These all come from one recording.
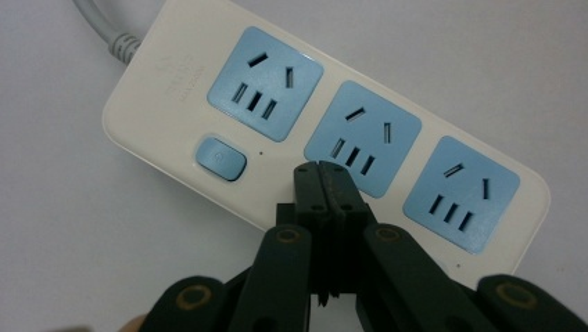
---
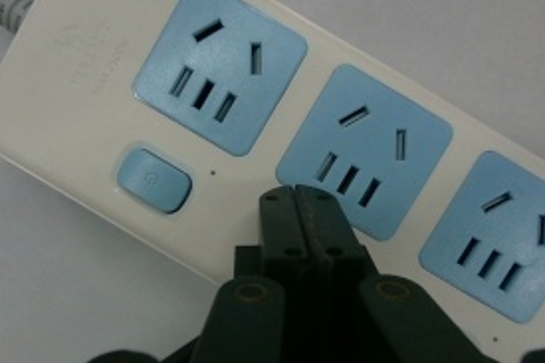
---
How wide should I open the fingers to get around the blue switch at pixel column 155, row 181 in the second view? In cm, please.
Roughly 1.1 centimeters.
